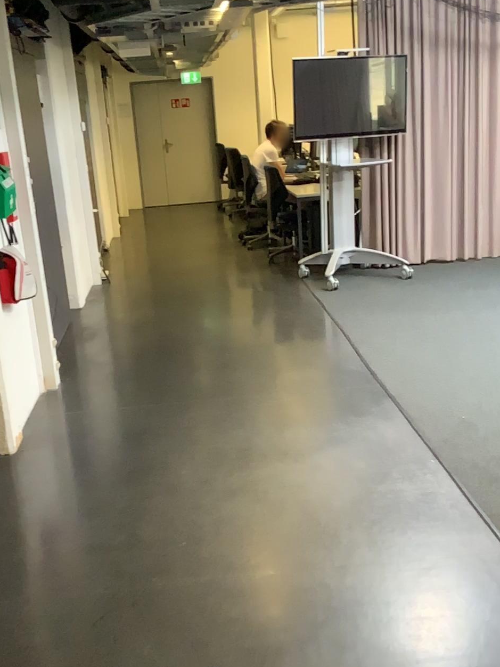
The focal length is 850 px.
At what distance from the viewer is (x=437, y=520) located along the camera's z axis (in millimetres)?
3213

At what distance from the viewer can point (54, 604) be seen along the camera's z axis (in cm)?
280

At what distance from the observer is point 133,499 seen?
3.54 meters

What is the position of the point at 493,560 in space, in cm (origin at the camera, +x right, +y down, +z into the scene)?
(84, 78, 291)

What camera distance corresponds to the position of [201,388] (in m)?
4.91

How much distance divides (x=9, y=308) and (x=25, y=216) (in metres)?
0.66

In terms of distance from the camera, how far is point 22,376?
4.54m

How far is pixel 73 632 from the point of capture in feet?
8.65

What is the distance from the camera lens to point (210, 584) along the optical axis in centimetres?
286

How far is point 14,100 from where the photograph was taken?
4.73 metres

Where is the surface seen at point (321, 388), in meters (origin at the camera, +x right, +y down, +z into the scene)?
(0.40, 0.31, 4.77)

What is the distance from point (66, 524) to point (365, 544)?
1.19 meters

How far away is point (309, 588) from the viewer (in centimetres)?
281

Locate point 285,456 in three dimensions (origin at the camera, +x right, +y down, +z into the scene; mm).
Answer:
(164, 566, 3895)
